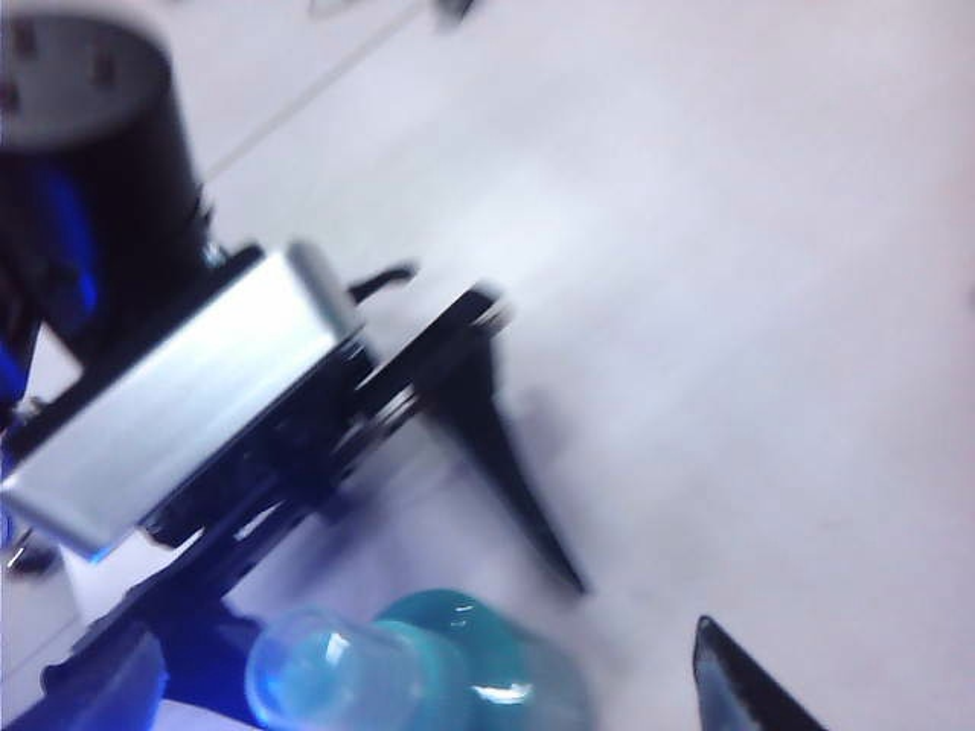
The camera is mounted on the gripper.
Q1. How big a vertical shift, in the gripper frame, aims the gripper at the sprayer at <495, 670>?
A: up by 2.2 inches
B: down by 2.2 inches
A1. B: down by 2.2 inches

Q2. would 2 inches of forward travel leave the gripper short of the sprayer at <495, 670>
A: No
B: Yes
A2. A: No

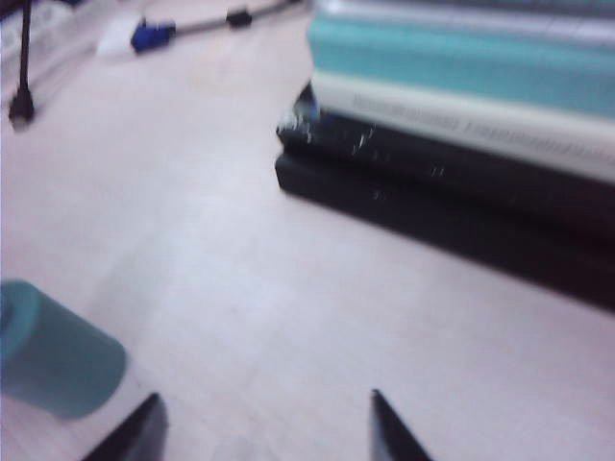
Q3. would 4 inches of forward travel leave the gripper short of the sprayer at <54, 351>
A: No
B: Yes
A3. A: No

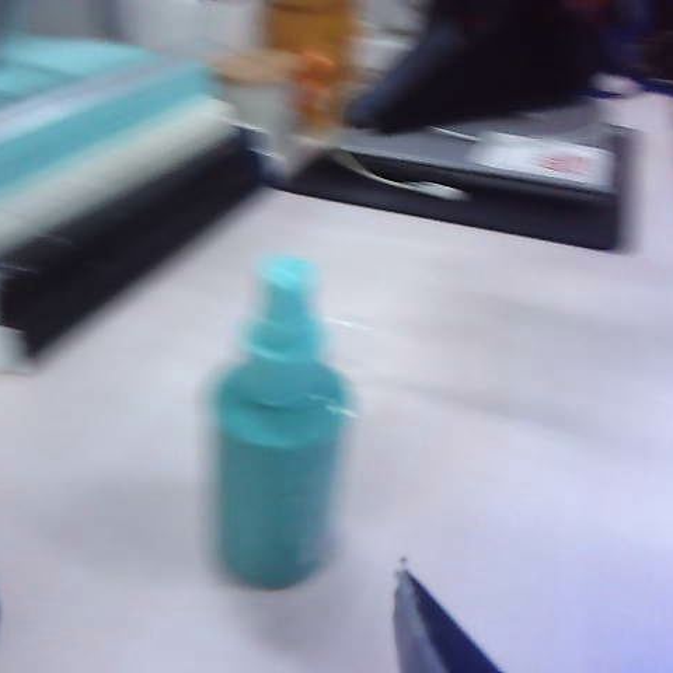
Q4. would 7 inches of forward travel leave the gripper short of the sprayer
A: No
B: Yes
A4. A: No

